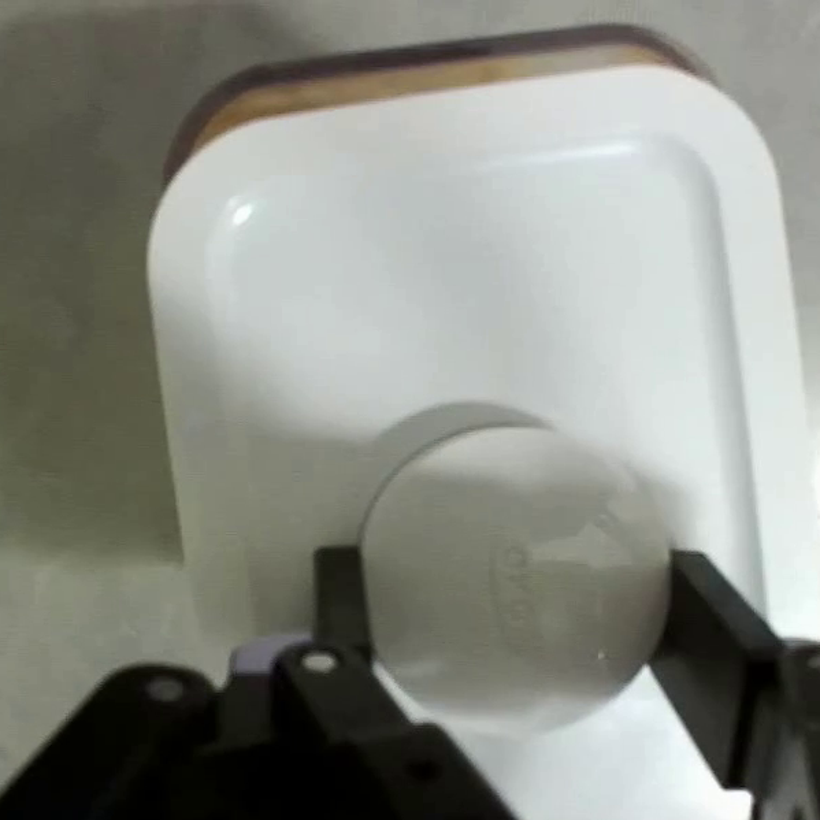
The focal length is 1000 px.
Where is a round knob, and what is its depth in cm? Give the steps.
Pixel: (515, 515)
Opposite edges: (502, 732), (524, 429)
Span in pixels = sqrt((524 - 502)**2 + (732 - 429)**2) = 304 px
Physical span ~ 5.3 cm
Distance from the camera = focal length * physical span / span in pixels = 1000 * 5.3 / 304 = 17.4 cm
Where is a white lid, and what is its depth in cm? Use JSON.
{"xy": [474, 301], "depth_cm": 17.6}
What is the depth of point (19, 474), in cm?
36.3
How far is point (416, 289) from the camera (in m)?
0.176
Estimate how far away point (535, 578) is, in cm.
17.2
